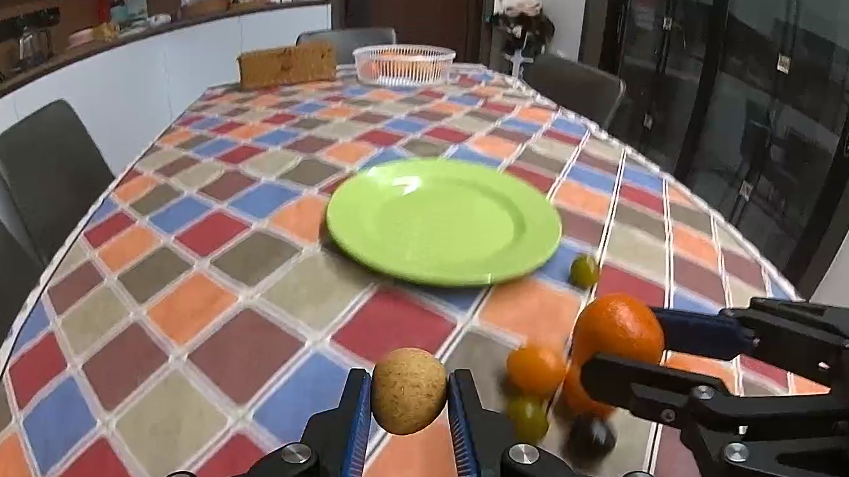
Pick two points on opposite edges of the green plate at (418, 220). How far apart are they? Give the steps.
Actual size ≈ 21.4 cm
Opposite edges: (326, 213), (560, 231)
Size in the image = √((560 - 326)² + (231 - 213)²) = 235 px
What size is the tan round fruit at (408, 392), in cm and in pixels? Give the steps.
Actual size ≈ 2.7 cm
Opposite edges: (408, 348), (408, 433)
Size in the image = 433 - 348 = 85 px
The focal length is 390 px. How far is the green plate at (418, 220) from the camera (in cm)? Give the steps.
Distance from the camera = focal length · actual size / size in the image = 390 · 21.4 / 235 = 35.5 cm
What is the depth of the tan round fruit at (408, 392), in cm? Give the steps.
Distance from the camera = focal length · actual size / size in the image = 390 · 2.7 / 85 = 12.4 cm
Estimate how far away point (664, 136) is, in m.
1.399
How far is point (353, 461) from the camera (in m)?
0.086
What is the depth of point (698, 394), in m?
0.090
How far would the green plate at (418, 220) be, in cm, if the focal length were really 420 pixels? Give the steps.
Distance from the camera = focal length · actual size / size in the image = 420 · 21.4 / 235 = 38.2 cm
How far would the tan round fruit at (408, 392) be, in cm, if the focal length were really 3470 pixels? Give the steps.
Distance from the camera = focal length · actual size / size in the image = 3470 · 2.7 / 85 = 110.2 cm
